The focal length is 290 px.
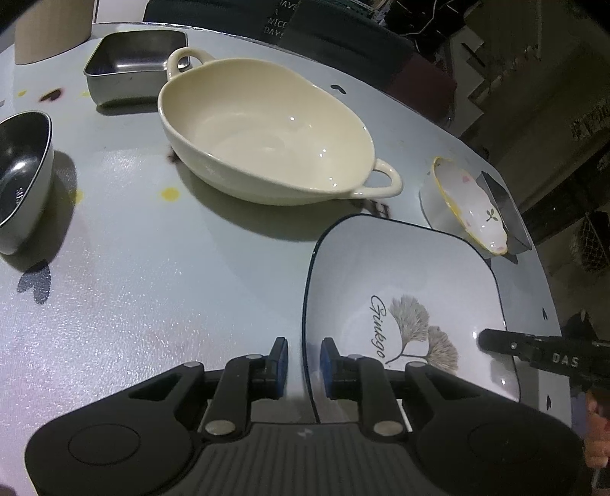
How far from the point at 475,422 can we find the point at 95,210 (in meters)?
0.224

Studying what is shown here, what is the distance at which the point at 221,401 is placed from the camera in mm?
70

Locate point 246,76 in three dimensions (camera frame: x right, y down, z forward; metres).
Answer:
(-0.055, -0.191, 0.215)

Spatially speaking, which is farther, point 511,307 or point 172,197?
point 511,307

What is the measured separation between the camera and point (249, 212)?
0.205m

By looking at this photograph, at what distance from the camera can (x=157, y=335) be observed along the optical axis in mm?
143

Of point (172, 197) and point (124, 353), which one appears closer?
point (124, 353)

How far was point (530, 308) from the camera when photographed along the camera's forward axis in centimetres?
36.4

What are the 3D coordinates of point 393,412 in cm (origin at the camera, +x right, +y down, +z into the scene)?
(2.4, 3.5, 6.7)

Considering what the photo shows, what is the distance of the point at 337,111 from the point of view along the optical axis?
0.783 feet

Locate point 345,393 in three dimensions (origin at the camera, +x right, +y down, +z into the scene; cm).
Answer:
(1.6, 4.3, 10.1)

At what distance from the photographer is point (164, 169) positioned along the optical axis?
7.44 inches

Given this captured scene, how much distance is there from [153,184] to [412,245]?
0.630ft

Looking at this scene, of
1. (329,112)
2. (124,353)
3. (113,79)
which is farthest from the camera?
(329,112)

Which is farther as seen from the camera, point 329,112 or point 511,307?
point 511,307

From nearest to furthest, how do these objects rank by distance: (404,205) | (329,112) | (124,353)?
1. (124,353)
2. (329,112)
3. (404,205)

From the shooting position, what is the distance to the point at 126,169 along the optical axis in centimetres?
17.4

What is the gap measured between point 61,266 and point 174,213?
87mm

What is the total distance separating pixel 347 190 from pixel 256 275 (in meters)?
0.084

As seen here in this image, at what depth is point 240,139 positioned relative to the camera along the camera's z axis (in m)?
0.232

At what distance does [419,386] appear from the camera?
8.1 cm

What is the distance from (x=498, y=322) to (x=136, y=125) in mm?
348

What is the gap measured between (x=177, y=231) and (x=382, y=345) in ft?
0.511
